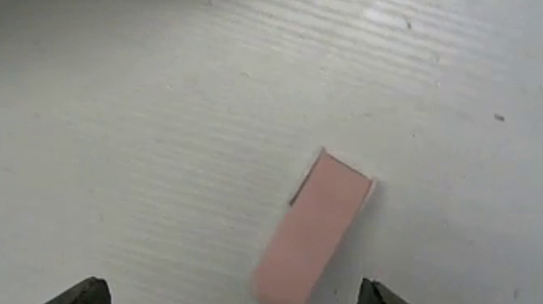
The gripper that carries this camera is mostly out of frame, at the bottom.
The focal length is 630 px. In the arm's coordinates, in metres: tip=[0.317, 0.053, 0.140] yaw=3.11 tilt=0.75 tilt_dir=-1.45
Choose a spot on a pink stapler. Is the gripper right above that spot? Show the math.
Pink stapler: at (310, 234)
Spot straight below the gripper: (275, 236)
Offset right in the picture ~ 0.013 m
Offset up in the picture ~ 0.000 m
Picture right, in the arm's axes = (cos(yaw), sin(yaw)) = (cos(3.11), sin(3.11)) = (-1.000, 0.032)
Picture up, in the arm's axes = (-sin(yaw), cos(yaw)) = (-0.032, -1.000)
Move = offset right * picture right + offset up * picture up = 0.013 * (-1.000, 0.032) + 0.000 * (-0.032, -1.000) = (-0.013, 0.000) m
New position = tip + move = (0.317, 0.053) + (-0.013, 0.000) = (0.304, 0.053) m
Distance to move = sqrt((-0.013)**2 + 0.000**2) = 0.013 m
Lined up (within 0.02 m)? 0.013 < 0.02, so yes
